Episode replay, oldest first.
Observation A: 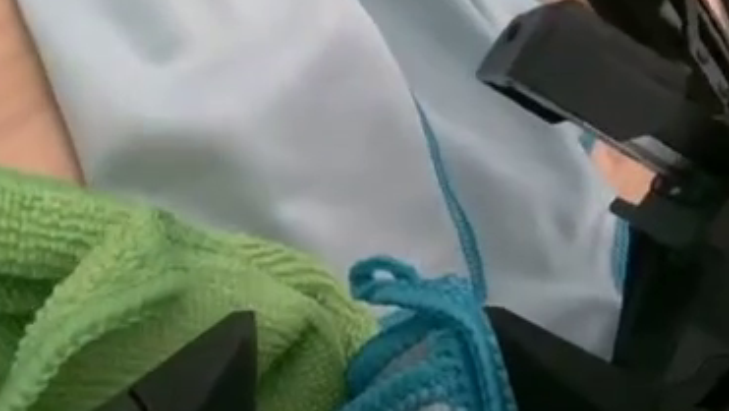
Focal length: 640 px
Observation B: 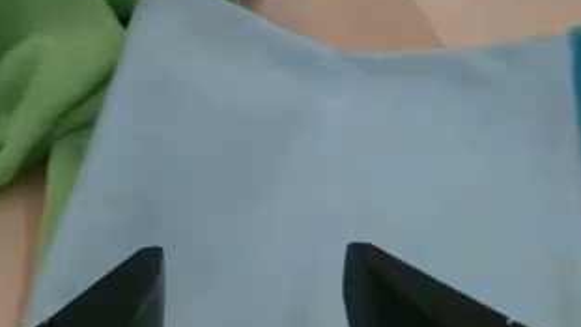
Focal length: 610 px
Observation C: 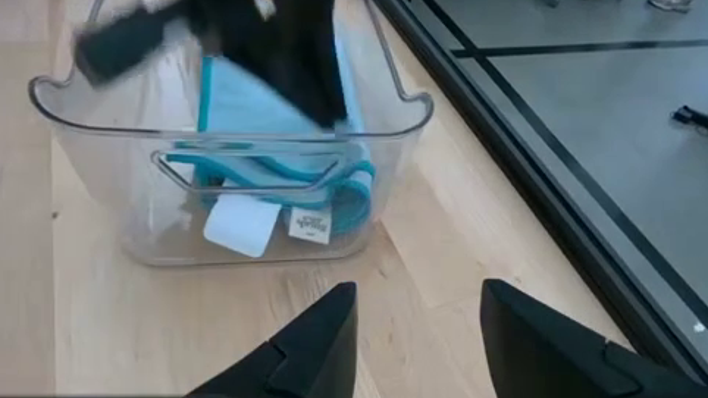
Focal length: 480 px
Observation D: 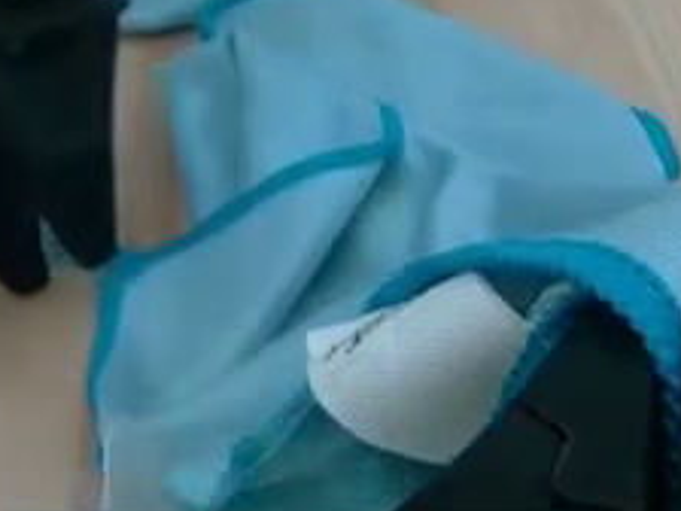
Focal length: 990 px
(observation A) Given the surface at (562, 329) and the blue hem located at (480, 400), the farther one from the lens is the surface at (562, 329).
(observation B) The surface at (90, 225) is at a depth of 0.204m.
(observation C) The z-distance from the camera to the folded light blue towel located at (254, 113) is 0.328m.
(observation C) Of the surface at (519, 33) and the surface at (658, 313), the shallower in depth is the surface at (658, 313).
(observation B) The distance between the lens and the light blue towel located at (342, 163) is 0.247m.
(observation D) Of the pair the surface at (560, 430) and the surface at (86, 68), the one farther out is the surface at (86, 68).
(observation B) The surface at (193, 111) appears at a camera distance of 0.236m.
